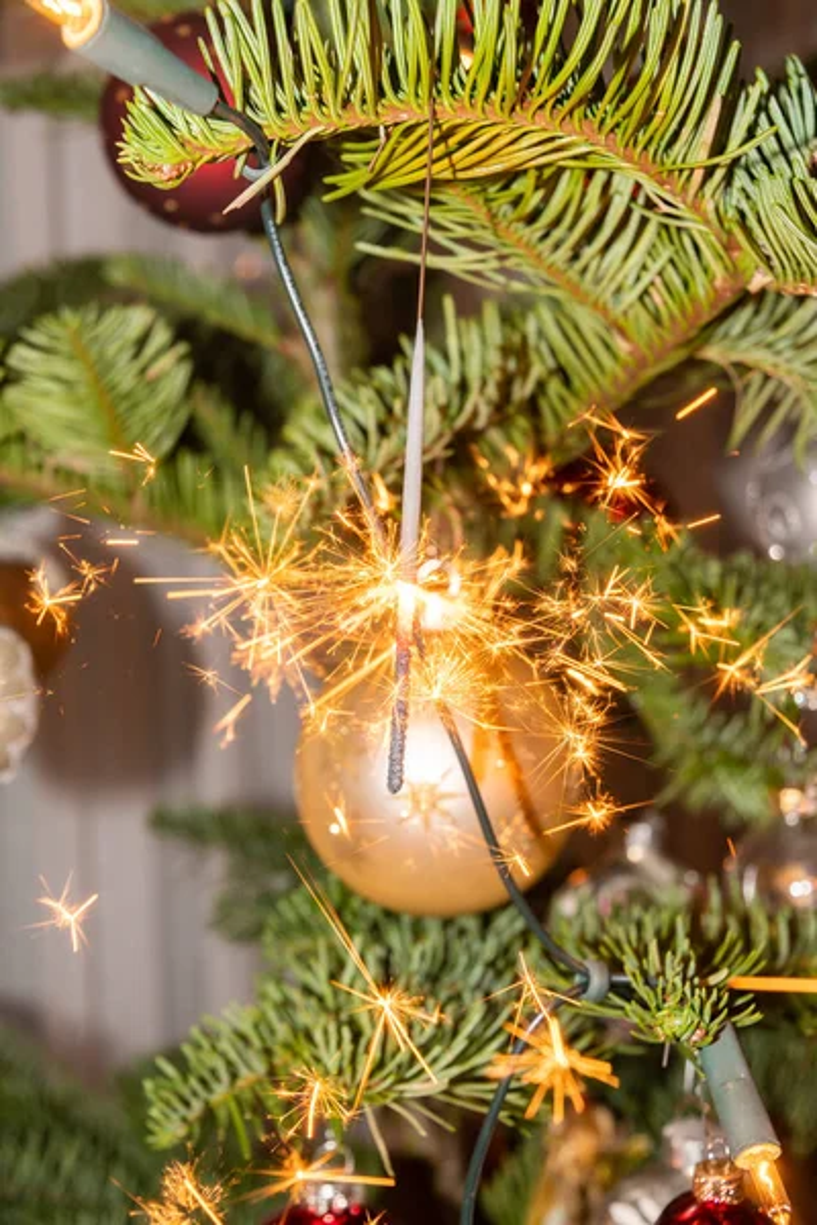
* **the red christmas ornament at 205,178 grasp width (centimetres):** 5.3
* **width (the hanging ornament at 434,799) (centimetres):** 5.9
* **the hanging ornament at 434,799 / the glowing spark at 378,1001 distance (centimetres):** 5.9
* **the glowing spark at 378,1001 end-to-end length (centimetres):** 5.9
